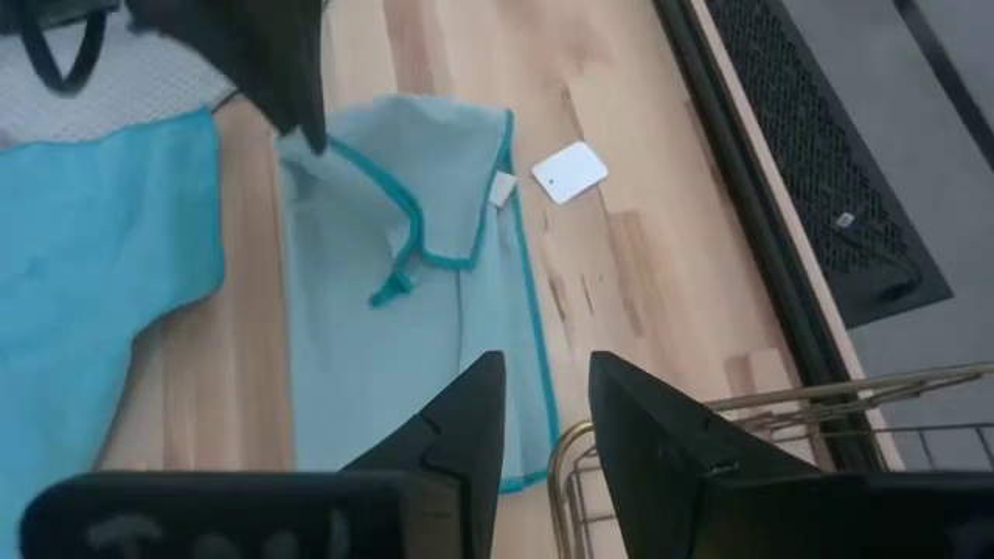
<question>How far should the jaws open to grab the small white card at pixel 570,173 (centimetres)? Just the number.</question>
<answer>3.6</answer>
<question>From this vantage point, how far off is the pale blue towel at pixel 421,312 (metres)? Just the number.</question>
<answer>0.332</answer>
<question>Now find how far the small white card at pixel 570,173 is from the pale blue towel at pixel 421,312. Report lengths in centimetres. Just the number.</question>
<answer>15.0</answer>
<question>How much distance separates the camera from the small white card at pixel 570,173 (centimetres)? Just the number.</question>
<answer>37.1</answer>
